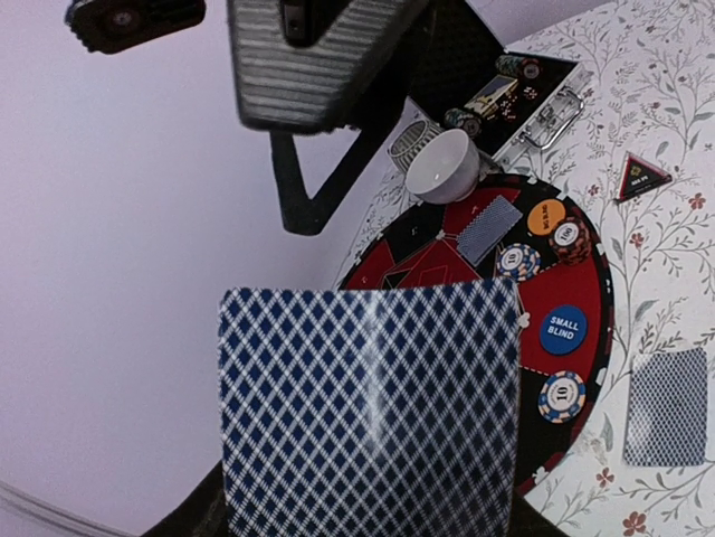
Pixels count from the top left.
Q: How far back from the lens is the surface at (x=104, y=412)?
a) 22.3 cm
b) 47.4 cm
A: b
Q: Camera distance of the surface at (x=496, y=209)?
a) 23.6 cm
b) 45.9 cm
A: b
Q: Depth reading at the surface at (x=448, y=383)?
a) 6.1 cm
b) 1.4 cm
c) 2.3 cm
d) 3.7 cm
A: a
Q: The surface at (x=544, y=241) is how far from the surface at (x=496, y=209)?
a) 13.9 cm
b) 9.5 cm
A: b
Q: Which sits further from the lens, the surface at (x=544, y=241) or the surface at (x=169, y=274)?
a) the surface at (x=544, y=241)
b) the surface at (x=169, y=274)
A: b
